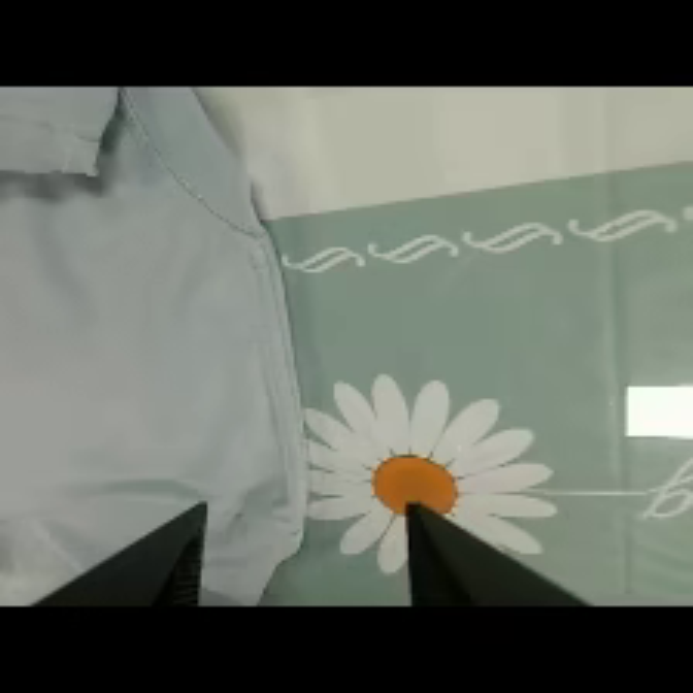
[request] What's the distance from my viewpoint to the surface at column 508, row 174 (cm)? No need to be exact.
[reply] 25
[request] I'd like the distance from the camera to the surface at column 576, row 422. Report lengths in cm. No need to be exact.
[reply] 30
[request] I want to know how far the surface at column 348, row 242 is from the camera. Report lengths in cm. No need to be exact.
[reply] 28
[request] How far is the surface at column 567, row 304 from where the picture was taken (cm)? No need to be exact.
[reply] 27
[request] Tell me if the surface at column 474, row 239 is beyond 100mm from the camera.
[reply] Yes.
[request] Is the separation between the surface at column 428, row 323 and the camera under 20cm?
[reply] No.
